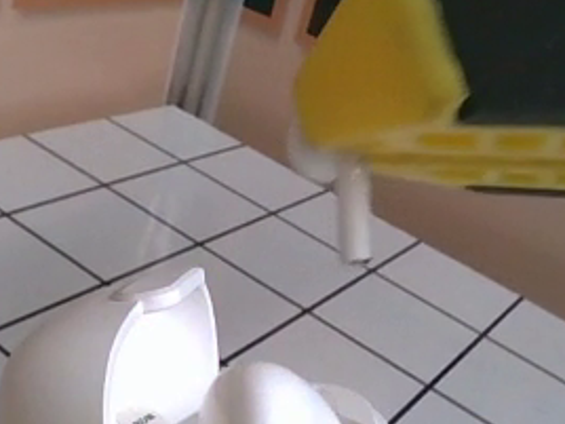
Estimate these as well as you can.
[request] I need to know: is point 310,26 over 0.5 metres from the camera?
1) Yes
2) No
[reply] 1)
